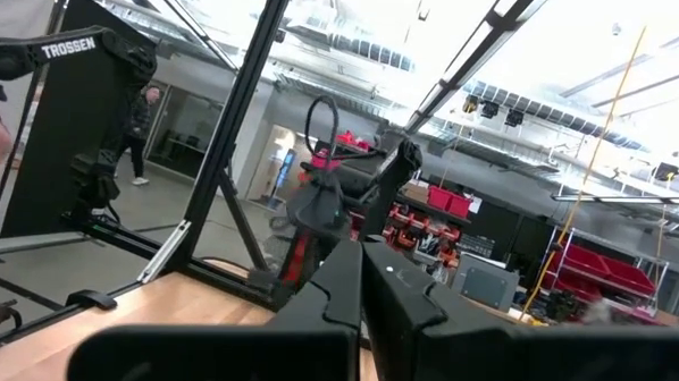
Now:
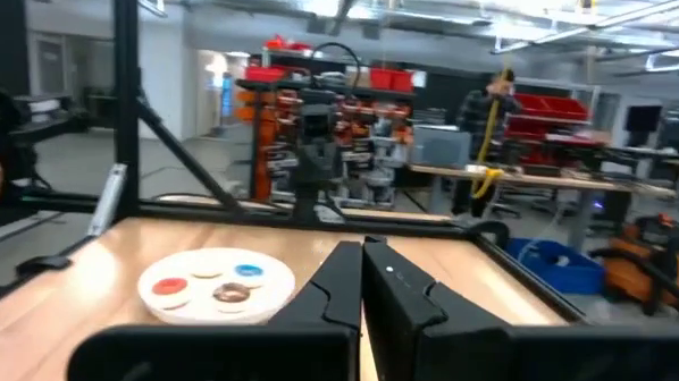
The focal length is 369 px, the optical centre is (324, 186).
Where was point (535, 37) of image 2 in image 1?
[601, 195]
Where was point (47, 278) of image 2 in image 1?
[91, 315]
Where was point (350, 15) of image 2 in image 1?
[420, 130]
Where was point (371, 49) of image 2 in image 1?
[433, 164]
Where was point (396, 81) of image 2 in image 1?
[453, 203]
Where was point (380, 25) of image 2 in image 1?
[447, 145]
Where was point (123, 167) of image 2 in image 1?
[188, 224]
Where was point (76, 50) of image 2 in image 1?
[173, 99]
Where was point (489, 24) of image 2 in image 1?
[556, 171]
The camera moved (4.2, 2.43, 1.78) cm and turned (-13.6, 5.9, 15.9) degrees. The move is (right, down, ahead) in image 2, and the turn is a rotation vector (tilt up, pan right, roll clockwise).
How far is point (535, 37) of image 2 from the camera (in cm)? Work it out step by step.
Same point in image 1: (601, 195)
Lens distortion: small
Without the rotation = (601, 195) rotated by (13.6, -5.9, -15.9) degrees = (537, 39)
Shift in x = 537 - 535 = 2 px, too small to triangulate
Depth: about 423.0 cm
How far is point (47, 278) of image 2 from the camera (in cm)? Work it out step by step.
Same point in image 1: (91, 315)
Lens distortion: small
Without the rotation = (91, 315) rotated by (13.6, -5.9, -15.9) degrees = (88, 291)
Shift in x = 88 - 47 = 41 px
Pixels from centre = 88 - 324 = -236 px
Depth = (focal length * move right - pixels from centre * move ahead) / shift = (369 * 4.2 - (-236) * 1.78) / 41 = (1549.8 - (-420.08)) / 41 = 1969.88 / 41 = 48.0 cm
